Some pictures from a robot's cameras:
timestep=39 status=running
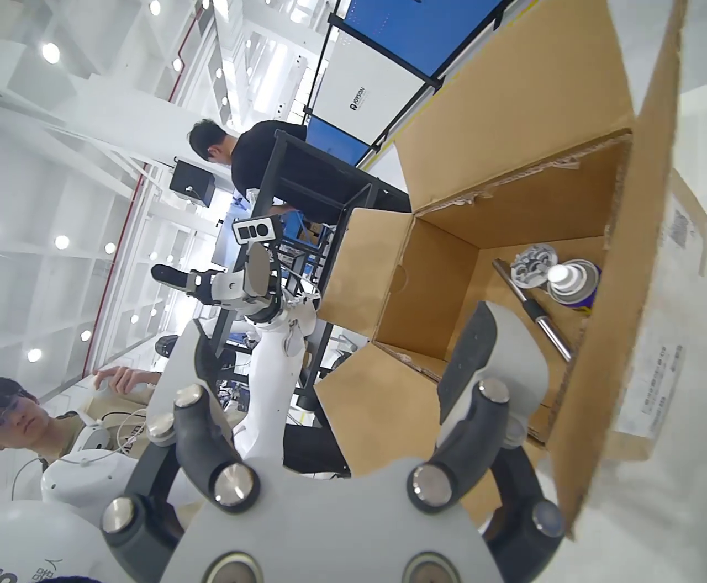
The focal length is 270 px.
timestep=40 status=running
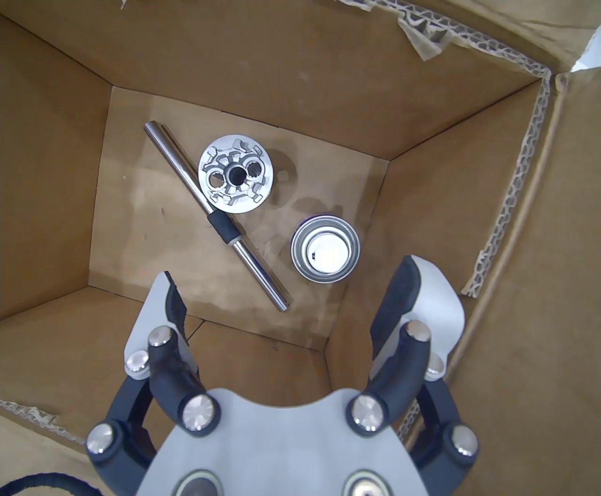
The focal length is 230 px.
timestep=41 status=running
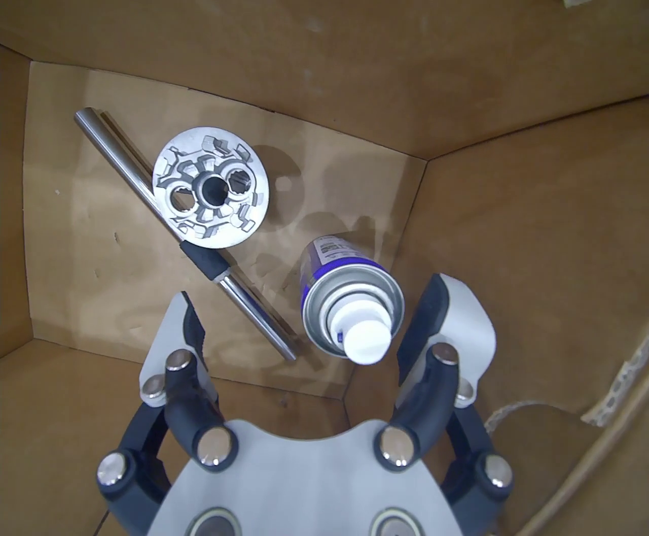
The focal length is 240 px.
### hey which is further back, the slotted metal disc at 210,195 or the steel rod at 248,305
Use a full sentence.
Of the slotted metal disc at 210,195 and the steel rod at 248,305, the camera is farther from the steel rod.

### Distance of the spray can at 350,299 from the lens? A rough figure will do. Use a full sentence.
The camera is separated from the spray can at 350,299 by 0.10 metres.

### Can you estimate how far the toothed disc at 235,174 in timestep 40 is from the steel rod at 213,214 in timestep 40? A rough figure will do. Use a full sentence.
The distance of the steel rod at 213,214 in timestep 40 from the toothed disc at 235,174 in timestep 40 is about 0.06 metres.

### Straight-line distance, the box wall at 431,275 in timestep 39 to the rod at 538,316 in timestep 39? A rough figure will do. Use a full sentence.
Measured point to point, the box wall at 431,275 in timestep 39 and the rod at 538,316 in timestep 39 are 0.17 metres apart.

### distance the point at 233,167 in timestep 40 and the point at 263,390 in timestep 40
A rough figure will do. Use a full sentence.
As the crow flies, the point at 233,167 in timestep 40 to the point at 263,390 in timestep 40 is 0.18 metres.

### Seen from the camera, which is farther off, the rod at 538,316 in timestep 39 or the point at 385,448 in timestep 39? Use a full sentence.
Of the rod at 538,316 in timestep 39 and the point at 385,448 in timestep 39, the more distant from the viewpoint is the rod at 538,316 in timestep 39.

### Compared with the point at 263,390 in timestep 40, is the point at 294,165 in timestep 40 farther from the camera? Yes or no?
yes

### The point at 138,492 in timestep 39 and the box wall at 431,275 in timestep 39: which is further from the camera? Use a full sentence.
Between the point at 138,492 in timestep 39 and the box wall at 431,275 in timestep 39, the greater distance from the camera belongs to the box wall at 431,275 in timestep 39.

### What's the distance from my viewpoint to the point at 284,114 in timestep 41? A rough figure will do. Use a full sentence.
In camera coordinates, the point at 284,114 in timestep 41 has a depth of 0.16 metres.

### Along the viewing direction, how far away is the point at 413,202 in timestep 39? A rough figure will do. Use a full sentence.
The point at 413,202 in timestep 39 has a depth from the camera of 0.44 metres.

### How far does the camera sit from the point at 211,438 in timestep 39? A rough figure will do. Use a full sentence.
The point at 211,438 in timestep 39 is at a depth of 0.07 metres.

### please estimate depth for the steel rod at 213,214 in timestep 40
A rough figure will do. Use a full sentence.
The camera depth at the steel rod at 213,214 in timestep 40 is 0.21 metres.

